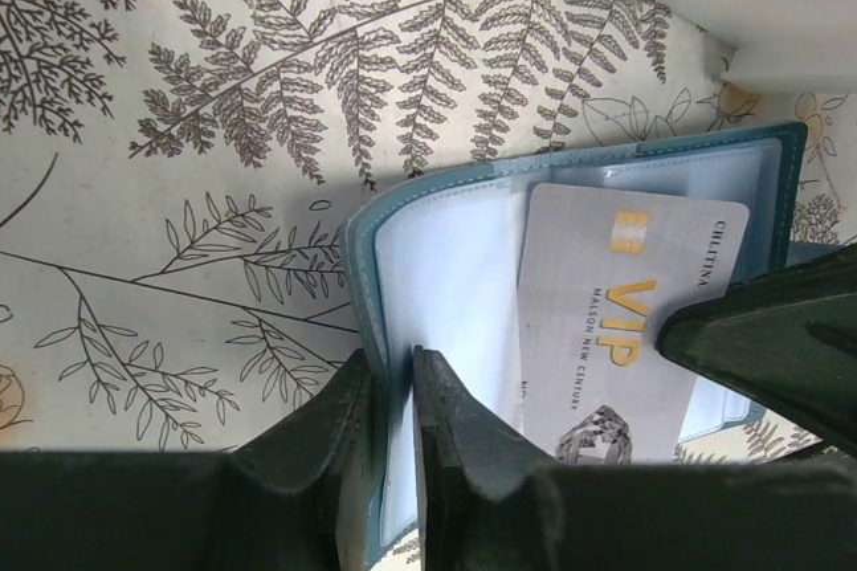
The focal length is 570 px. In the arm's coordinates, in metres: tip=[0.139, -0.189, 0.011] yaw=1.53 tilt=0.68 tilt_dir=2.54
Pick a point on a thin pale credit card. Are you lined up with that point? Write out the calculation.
Thin pale credit card: at (631, 252)
Spot straight below the gripper: (397, 362)
Error right in the picture ~ 0.063 m
Error up in the picture ~ 0.027 m
Picture right, in the arm's axes = (cos(yaw), sin(yaw)) = (cos(1.53), sin(1.53)) = (0.041, 0.999)
Picture up, in the arm's axes = (-sin(yaw), cos(yaw)) = (-0.999, 0.041)
Move = error right * picture right + error up * picture up = 0.063 * (0.041, 0.999) + 0.027 * (-0.999, 0.041) = (-0.024, 0.064) m
New position = tip + move = (0.139, -0.189) + (-0.024, 0.064) = (0.115, -0.125) m
Distance to move = sqrt((-0.024)**2 + 0.064**2) = 0.068 m
Lined up (within 0.02 m)? 0.068 >= 0.02, so no
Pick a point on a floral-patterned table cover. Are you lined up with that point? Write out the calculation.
Floral-patterned table cover: at (127, 129)
Spot straight below the gripper: (397, 362)
Error right in the picture ~ -0.056 m
Error up in the picture ~ 0.060 m
Picture right, in the arm's axes = (cos(yaw), sin(yaw)) = (cos(1.53), sin(1.53)) = (0.041, 0.999)
Picture up, in the arm's axes = (-sin(yaw), cos(yaw)) = (-0.999, 0.041)
Move = error right * picture right + error up * picture up = -0.056 * (0.041, 0.999) + 0.060 * (-0.999, 0.041) = (-0.062, -0.053) m
New position = tip + move = (0.139, -0.189) + (-0.062, -0.053) = (0.077, -0.242) m
Distance to move = sqrt((-0.062)**2 + (-0.053)**2) = 0.082 m
Lined up (within 0.02 m)? 0.082 >= 0.02, so no
